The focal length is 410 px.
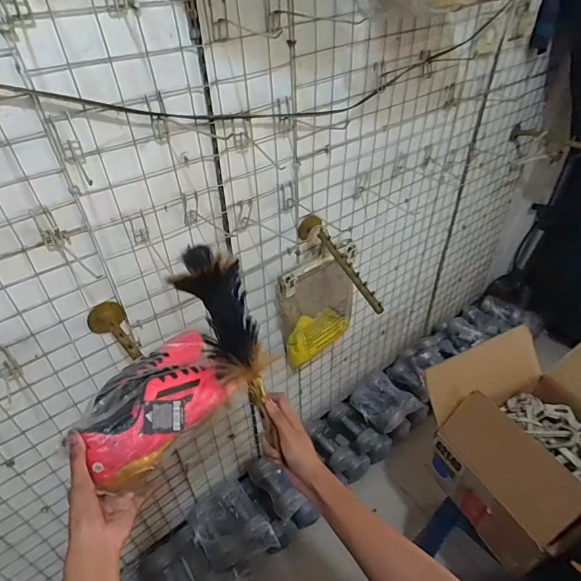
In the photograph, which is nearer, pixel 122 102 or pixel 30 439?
pixel 122 102

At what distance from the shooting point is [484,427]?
0.851 metres

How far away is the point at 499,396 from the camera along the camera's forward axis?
3.345ft

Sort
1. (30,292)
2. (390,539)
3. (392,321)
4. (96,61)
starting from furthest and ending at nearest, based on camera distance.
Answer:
(392,321) → (30,292) → (96,61) → (390,539)

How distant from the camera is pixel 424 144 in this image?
1172mm

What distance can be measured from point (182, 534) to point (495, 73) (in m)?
1.721

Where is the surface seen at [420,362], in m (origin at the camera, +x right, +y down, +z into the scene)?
(0.540, 0.299, 1.716)

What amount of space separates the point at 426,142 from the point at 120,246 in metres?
0.888

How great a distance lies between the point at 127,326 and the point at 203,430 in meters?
0.494

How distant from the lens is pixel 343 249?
3.599 ft

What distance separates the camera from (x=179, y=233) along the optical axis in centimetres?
80.3

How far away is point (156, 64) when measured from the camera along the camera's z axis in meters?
0.631

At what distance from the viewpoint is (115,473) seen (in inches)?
18.97

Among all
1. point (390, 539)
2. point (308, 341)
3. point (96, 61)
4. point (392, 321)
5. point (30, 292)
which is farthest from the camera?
point (392, 321)

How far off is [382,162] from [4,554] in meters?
1.302

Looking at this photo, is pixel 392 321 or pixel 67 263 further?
pixel 392 321

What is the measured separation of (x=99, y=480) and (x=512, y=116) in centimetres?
155.2

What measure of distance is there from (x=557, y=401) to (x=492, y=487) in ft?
1.191

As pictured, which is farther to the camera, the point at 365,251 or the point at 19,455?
the point at 365,251

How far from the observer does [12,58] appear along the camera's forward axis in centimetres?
52.0

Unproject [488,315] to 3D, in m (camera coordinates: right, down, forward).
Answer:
(0.906, 0.116, 1.886)

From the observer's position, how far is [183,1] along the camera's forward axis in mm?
610

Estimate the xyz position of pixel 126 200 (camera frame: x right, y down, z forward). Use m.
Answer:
(-0.279, -0.154, 0.702)
